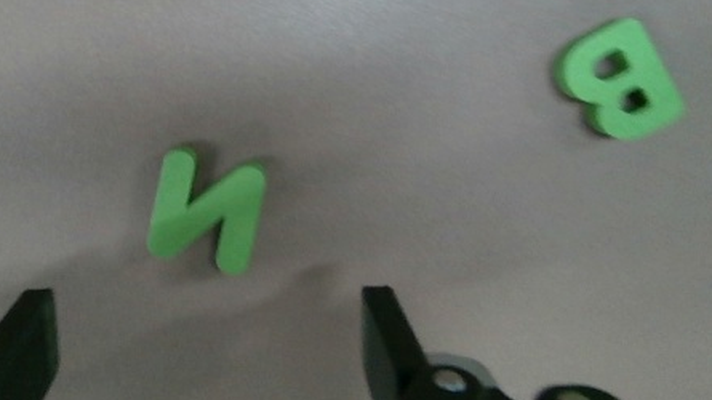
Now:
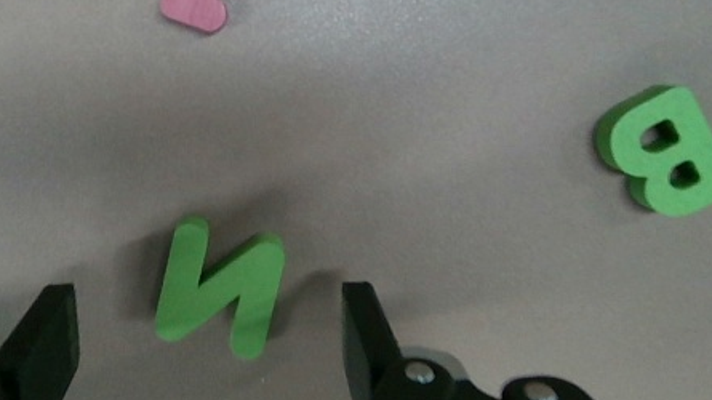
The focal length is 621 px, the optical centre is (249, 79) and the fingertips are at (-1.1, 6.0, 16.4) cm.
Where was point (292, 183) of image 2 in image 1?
[274, 125]
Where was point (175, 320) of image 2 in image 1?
[166, 238]
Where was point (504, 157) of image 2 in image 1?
[469, 88]
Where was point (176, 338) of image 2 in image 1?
[167, 257]
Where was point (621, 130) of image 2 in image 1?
[576, 60]
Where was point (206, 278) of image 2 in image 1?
[193, 199]
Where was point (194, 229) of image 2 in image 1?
[181, 155]
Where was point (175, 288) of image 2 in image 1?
[165, 208]
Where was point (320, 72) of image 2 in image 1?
[298, 15]
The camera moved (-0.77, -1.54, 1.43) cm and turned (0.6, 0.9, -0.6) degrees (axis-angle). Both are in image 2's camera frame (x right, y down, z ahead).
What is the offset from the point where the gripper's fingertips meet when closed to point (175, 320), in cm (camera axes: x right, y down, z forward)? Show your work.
Match in image 1: (166, 238)
Lens distortion: small
Corrected for the turn = (166, 238) rotated by (-0.6, -0.9, 0.6) degrees = (154, 244)
Disparity in y = 244 - 320 = -76 px
Pixels from centre = 244 - 79 = 165 px
Depth = (focal length * move down - pixels from centre * move ahead) / disparity = (621 * (-1.54) - 165 * 1.43) / (-76) = (-956.34 - 235.95) / (-76) = -1192.29 / (-76) = 15.7 cm
Right of the camera = (x - centre x) * depth / focal length = (175 - 249) * 15.7 / 621 = -1.9 cm
Down from the camera = (y - centre y) * depth / focal length = (320 - 79) * 15.7 / 621 = 6.1 cm
Offset = (right, down, depth) - fingertips = (-1.9, 6.1, 15.7) - (-1.1, 6.0, 16.4) = (-0.8, 0.1, -0.7) cm
Would the fingertips close on that exact spot? yes
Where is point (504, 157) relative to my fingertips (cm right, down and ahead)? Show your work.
Match in image 1: (469, 88)
Lens distortion: small
Corrected for the turn = (469, 88) rotated by (-0.6, -0.9, 0.6) degrees = (458, 97)
Disparity in y = 97 - 157 = -60 px
Pixels from centre = 97 - 79 = 18 px
Depth = (focal length * move down - pixels from centre * move ahead) / disparity = (621 * (-1.54) - 18 * 1.43) / (-60) = (-956.34 - 25.74) / (-60) = -982.08 / (-60) = 16.4 cm
Right of the camera = (x - centre x) * depth / focal length = (504 - 249) * 16.4 / 621 = 6.7 cm
Down from the camera = (y - centre y) * depth / focal length = (157 - 79) * 16.4 / 621 = 2.1 cm
Offset = (right, down, depth) - fingertips = (6.7, 2.1, 16.4) - (-1.1, 6.0, 16.4) = (7.8, -3.9, 0.0) cm
Would the fingertips close on that exact spot? no
